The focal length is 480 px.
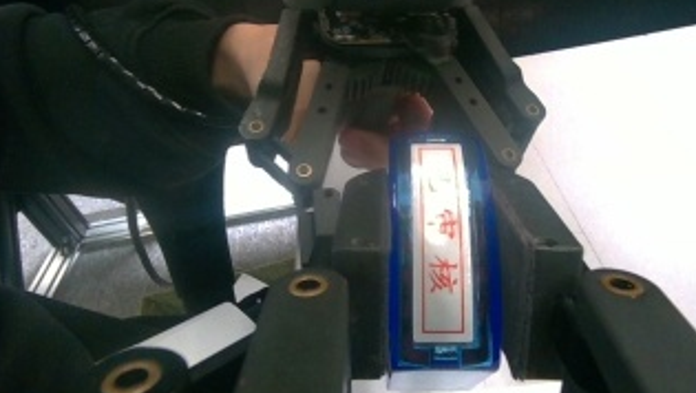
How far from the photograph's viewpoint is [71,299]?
136.9 centimetres

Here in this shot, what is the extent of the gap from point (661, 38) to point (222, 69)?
446mm

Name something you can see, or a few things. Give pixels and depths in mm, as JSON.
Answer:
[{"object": "translucent blue stamp", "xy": [440, 292], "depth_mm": 84}]

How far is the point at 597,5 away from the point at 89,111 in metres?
1.20

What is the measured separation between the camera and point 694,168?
0.33m

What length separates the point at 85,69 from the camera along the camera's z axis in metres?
0.29

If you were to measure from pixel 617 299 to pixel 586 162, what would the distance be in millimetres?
331

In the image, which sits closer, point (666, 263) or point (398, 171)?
point (398, 171)

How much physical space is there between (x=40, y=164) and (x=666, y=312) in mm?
347

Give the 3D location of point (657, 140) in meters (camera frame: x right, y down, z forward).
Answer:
(0.247, -0.045, 0.359)

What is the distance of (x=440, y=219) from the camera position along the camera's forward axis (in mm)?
88

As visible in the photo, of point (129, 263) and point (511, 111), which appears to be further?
point (129, 263)

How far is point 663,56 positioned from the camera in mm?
437

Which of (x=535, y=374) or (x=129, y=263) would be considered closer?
(x=535, y=374)

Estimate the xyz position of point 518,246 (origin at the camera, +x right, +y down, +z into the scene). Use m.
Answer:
(0.028, 0.008, 0.077)

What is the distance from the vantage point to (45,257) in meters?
1.48

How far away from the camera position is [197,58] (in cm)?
27.0

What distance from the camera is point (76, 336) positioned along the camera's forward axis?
1.131 feet
